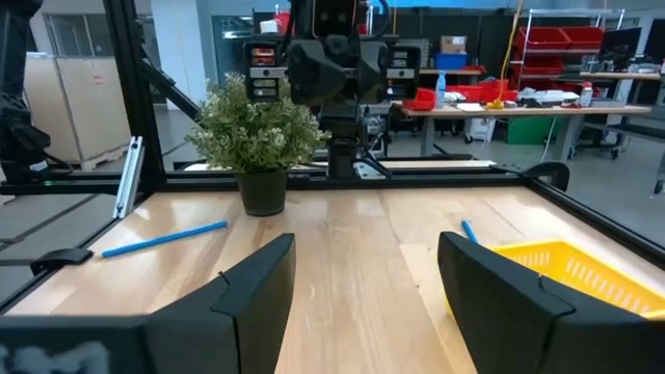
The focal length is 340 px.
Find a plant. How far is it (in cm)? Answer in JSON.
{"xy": [255, 136], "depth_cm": 45.2}
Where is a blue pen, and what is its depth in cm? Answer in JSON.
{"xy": [114, 252], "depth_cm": 42.8}
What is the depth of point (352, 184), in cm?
64.9
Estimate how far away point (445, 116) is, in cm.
224.1
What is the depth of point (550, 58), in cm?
381.1
